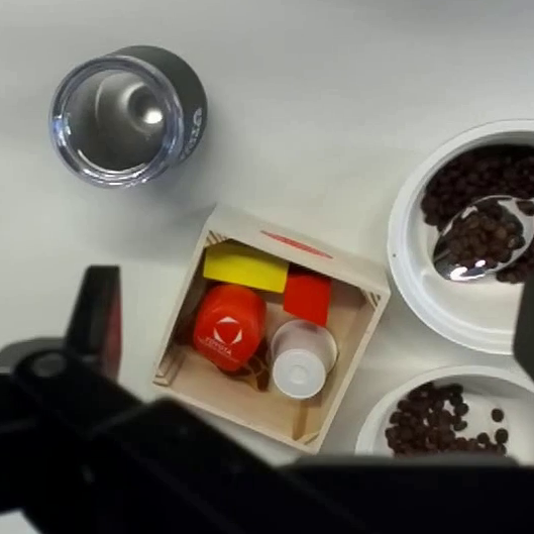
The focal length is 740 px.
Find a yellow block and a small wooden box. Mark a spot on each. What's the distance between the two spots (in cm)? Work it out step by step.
Yellow block: at (236, 263), depth ≈ 53.8 cm
Small wooden box: at (290, 420), depth ≈ 54.9 cm
Gap in the image plane ≈ 12.4 cm
Depth gap = 54.9 - 53.8 = 1.1 cm
Distance = √(gap in the image plane² + depth gap²) = √(12.4² + 1.1²) = 12.4 cm
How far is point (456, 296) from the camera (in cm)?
53.7
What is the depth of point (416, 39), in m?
0.51
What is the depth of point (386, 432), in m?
0.58
